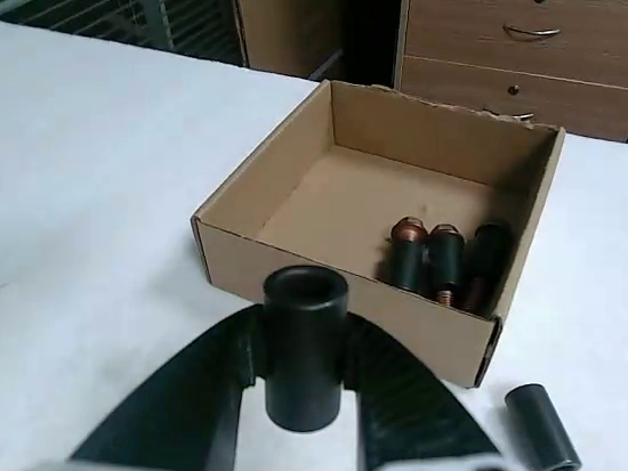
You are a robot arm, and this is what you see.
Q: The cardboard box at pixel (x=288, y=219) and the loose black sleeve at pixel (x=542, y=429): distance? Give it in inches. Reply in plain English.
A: About 7.3 inches, straight-line.
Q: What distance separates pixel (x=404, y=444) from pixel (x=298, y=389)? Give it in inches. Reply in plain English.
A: It's about 1.8 inches.
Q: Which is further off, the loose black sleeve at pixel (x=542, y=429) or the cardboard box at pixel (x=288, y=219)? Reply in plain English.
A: The cardboard box sits farther back.
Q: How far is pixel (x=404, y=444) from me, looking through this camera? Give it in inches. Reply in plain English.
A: It's roughly 3.4 inches from the lens.
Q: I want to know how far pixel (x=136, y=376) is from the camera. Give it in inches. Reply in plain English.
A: Roughly 9.9 inches from the viewpoint.
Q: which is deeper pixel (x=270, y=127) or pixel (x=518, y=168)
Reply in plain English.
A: Looks like pixel (x=270, y=127).
